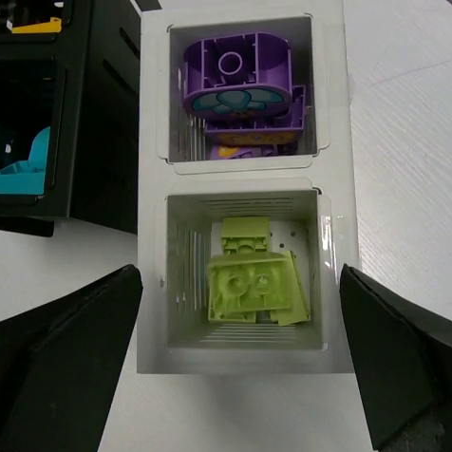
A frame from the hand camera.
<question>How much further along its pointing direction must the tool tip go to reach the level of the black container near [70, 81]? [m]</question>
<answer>approximately 0.11 m</answer>
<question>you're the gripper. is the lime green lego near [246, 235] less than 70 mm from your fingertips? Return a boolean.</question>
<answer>false</answer>
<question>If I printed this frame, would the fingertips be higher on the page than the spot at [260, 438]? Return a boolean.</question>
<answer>true</answer>
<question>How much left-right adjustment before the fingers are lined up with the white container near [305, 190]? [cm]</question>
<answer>3 cm right</answer>
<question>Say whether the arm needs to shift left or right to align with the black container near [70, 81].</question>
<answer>left</answer>
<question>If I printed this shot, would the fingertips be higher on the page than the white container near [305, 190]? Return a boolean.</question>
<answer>false</answer>
